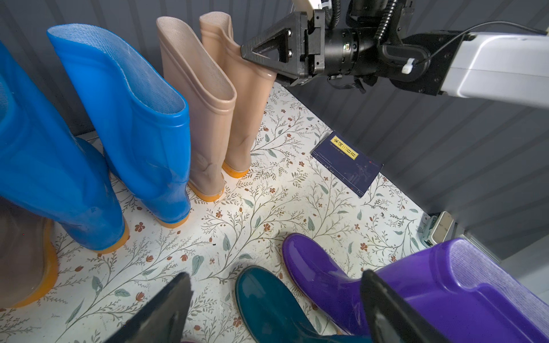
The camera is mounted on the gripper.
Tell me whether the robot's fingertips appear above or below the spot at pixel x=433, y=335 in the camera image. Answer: In the camera image, the robot's fingertips are above the spot at pixel x=433, y=335.
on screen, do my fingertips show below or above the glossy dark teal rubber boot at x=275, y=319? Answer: In the shot, the fingertips are above the glossy dark teal rubber boot at x=275, y=319.
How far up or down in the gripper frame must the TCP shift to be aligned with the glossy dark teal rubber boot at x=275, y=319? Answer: For the arm to point straight at the glossy dark teal rubber boot at x=275, y=319, its up/down shift in the gripper's own frame is 21.9 cm down.
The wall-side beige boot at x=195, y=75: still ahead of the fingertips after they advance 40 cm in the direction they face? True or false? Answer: False
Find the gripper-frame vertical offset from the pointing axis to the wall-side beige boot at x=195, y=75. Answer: To line the gripper up with the wall-side beige boot at x=195, y=75 in its own frame, it must move 8.0 cm up.
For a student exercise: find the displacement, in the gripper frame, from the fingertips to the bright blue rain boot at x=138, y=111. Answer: For the tool tip to get to the bright blue rain boot at x=138, y=111, move it 12.4 cm left, 5.4 cm up and 11.7 cm forward.
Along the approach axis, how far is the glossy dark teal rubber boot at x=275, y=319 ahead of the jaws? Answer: Depth-wise, along the approach, the glossy dark teal rubber boot at x=275, y=319 lies in front of the fingers by 9.6 cm.
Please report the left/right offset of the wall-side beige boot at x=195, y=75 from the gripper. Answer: The arm's lateral step to align the jaws with the wall-side beige boot at x=195, y=75 is 8.6 cm left.
